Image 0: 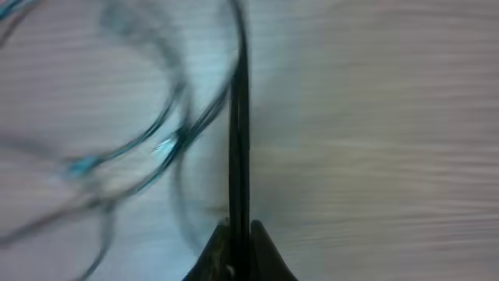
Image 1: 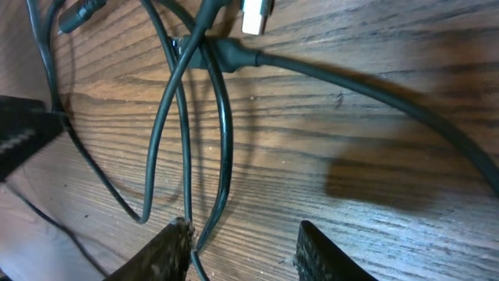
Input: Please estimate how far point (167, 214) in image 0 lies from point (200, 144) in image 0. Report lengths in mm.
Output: 69 millimetres
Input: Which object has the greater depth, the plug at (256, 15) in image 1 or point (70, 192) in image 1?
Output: point (70, 192) in image 1
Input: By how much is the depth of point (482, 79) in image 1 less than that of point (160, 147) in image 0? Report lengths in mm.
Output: 143 millimetres
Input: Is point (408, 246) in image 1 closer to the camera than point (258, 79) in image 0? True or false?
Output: true
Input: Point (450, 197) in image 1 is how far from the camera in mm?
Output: 84 millimetres
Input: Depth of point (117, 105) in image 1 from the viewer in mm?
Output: 166 millimetres
